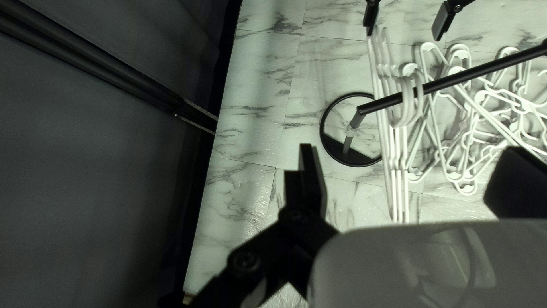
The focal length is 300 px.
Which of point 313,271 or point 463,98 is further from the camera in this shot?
point 463,98

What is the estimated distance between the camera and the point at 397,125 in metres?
0.343

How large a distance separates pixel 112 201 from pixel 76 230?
0.283ft

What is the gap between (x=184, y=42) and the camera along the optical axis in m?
0.740

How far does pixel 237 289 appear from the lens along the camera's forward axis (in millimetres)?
91

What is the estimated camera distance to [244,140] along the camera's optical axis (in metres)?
0.715

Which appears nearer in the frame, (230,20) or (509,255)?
(509,255)

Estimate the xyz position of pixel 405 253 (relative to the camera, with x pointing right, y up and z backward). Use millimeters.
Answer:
(31, -22, -75)

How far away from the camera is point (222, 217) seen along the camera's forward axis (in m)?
0.704

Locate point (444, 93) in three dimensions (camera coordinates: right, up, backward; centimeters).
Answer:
(34.7, 13.9, -64.1)

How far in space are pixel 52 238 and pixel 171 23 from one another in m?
0.477

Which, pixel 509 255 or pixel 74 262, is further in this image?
pixel 74 262

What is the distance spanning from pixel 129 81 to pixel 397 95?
484 mm

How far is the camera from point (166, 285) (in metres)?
0.823

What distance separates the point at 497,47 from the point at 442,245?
73.8cm

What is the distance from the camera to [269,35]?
0.732 meters

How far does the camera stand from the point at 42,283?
1.563 ft

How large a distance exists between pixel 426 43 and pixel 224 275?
27.54 inches

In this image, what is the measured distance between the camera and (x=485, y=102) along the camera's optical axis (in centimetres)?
61.5

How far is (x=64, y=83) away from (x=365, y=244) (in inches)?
21.03

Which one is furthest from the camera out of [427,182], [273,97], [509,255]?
[273,97]

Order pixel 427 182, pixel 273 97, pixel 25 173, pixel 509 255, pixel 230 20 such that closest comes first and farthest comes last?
1. pixel 509 255
2. pixel 25 173
3. pixel 427 182
4. pixel 273 97
5. pixel 230 20

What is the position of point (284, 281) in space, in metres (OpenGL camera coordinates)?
(0.003, -0.042, -0.110)
